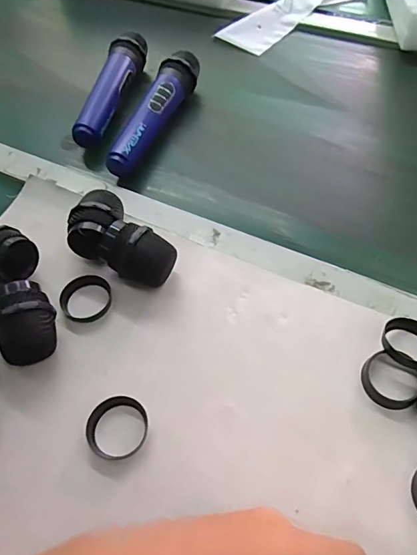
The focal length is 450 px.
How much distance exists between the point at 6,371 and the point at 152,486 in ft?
0.51

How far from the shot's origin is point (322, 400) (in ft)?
1.09

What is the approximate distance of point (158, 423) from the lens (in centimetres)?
33.3

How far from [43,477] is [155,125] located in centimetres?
37.7

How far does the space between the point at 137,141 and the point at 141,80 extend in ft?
0.49

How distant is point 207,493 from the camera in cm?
29.6

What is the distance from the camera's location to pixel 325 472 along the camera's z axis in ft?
1.00

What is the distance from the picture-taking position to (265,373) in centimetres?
34.3

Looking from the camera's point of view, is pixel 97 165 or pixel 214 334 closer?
pixel 214 334

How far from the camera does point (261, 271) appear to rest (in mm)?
406

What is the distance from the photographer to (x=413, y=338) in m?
0.35

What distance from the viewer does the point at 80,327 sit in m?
0.38

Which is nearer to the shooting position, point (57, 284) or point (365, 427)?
point (365, 427)

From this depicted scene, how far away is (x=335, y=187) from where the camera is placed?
1.986 ft

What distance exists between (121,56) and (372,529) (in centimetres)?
57.9

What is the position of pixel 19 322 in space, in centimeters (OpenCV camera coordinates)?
(-14.4, 3.4, 34.3)

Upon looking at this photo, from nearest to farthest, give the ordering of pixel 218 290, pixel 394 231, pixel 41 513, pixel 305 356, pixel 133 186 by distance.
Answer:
1. pixel 41 513
2. pixel 305 356
3. pixel 218 290
4. pixel 133 186
5. pixel 394 231

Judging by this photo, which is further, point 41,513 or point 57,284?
point 57,284

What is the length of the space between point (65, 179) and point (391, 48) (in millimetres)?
480

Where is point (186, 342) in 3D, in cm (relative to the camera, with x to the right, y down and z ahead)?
(-1.8, 5.4, 37.1)

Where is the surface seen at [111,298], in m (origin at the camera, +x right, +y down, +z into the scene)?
(-0.084, 0.019, 0.391)

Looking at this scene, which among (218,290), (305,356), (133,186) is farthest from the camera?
(133,186)

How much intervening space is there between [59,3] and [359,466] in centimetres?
93.2
